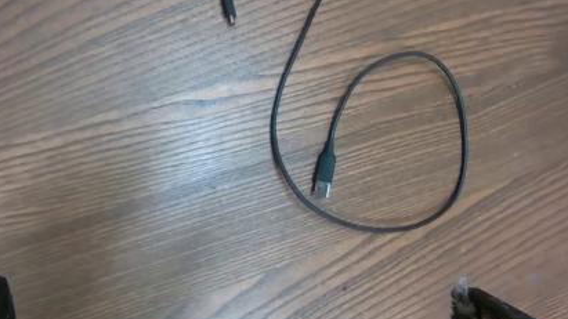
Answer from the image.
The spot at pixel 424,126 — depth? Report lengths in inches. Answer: around 16.9in
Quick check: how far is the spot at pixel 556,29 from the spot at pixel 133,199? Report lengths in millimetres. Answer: around 448mm
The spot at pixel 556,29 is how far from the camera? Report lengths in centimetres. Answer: around 47.9cm
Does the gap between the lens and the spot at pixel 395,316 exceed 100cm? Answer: no
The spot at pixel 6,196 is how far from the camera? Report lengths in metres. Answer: around 0.322m
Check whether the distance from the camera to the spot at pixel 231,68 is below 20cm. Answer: no
